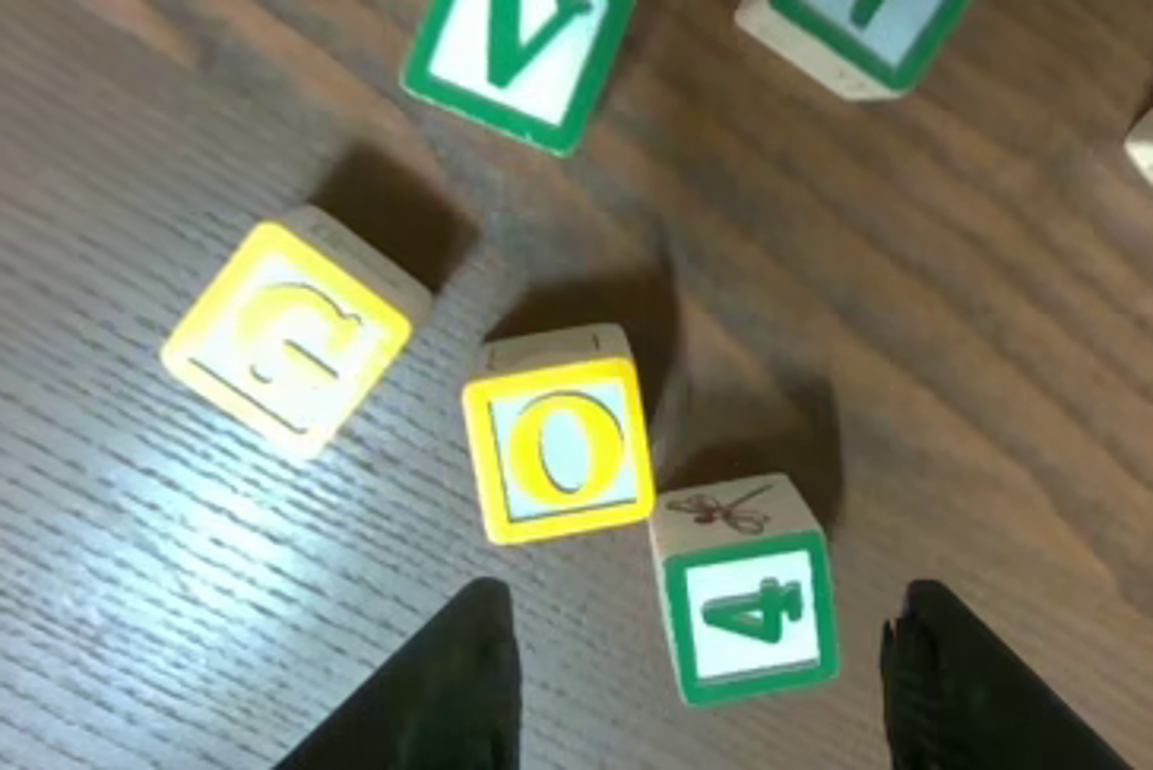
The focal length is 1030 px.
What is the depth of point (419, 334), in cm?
20.0
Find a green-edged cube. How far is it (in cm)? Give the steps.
Pixel: (530, 7)
Endpoints: (432, 0), (608, 71)
Span in pixels = √((608 − 432)² + (71 − 0)²) = 190 px
Physical span ≈ 3.0 cm
Distance from the camera = focal length × physical span ÷ span in pixels = 1030 × 3.0 ÷ 190 = 16.3 cm
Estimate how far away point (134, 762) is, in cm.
20.5
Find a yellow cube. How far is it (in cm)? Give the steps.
Pixel: (289, 337)
Endpoints: (222, 272), (368, 384)
Span in pixels = √((368 − 222)² + (384 − 272)²) = 184 px
Physical span ≈ 2.9 cm
Distance from the camera = focal length × physical span ÷ span in pixels = 1030 × 2.9 ÷ 184 = 16.2 cm
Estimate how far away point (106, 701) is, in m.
0.20
